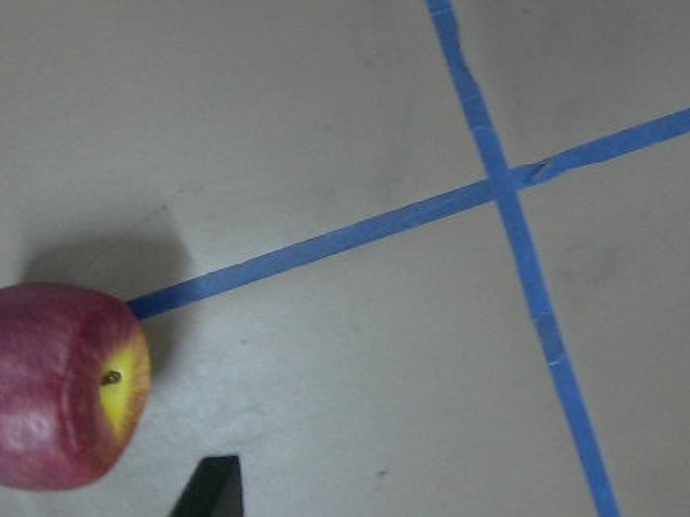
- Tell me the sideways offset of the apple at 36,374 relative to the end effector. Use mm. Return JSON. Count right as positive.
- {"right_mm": -142}
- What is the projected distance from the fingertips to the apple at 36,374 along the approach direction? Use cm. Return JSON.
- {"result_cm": 9.9}
